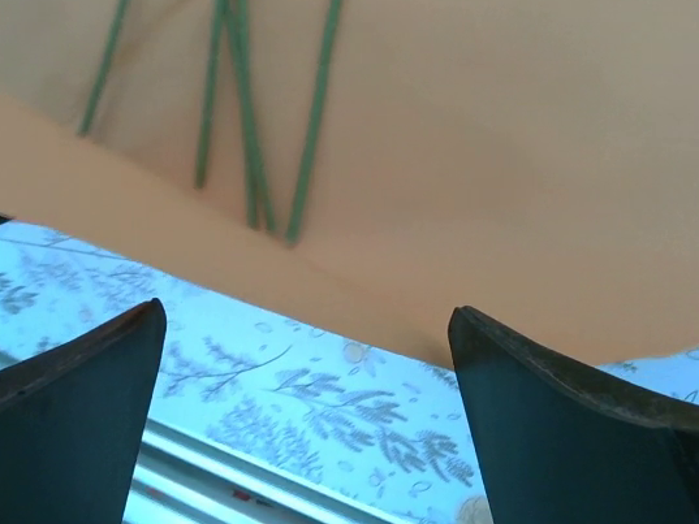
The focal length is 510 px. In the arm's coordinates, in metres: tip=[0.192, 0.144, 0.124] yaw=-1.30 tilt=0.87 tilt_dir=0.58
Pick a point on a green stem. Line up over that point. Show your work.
Green stem: at (113, 39)
Going straight down, the gripper lands at: (384, 277)
Offset right in the image ~ -0.156 m
Offset up in the image ~ 0.133 m
Image right, in the arm's axes = (cos(yaw), sin(yaw)) = (cos(-1.30), sin(-1.30)) = (0.267, -0.964)
Image up, in the arm's axes = (-sin(yaw), cos(yaw)) = (0.964, 0.267)
Move = offset right * image right + offset up * image up = -0.156 * (0.267, -0.964) + 0.133 * (0.964, 0.267) = (0.087, 0.186) m
Goal = tip + move = (0.192, 0.144) + (0.087, 0.186) = (0.279, 0.330) m
Distance to move = sqrt(0.087**2 + 0.186**2) = 0.205 m
Lined up to begin with (within 0.02 m)? 0.205 >= 0.02, so no
